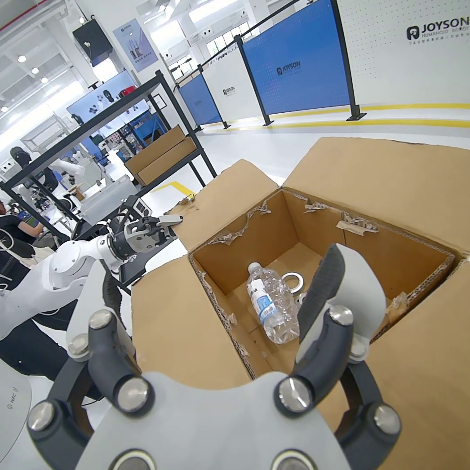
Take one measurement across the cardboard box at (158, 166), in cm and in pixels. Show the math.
Physical size ≈ 29.9 cm
Edge pixels: (139, 181), (193, 141)
Apparent size = √((193 - 139)² + (181 - 141)²) = 67 px
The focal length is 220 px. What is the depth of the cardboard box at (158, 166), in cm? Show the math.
Depth = focal length × physical size / apparent size = 220 × 29.9 / 67 = 98.2 cm
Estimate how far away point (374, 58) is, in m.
1.60
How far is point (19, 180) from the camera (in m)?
0.76
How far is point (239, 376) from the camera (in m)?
0.22
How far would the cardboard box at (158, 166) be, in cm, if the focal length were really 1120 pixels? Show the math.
Depth = focal length × physical size / apparent size = 1120 × 29.9 / 67 = 499.8 cm
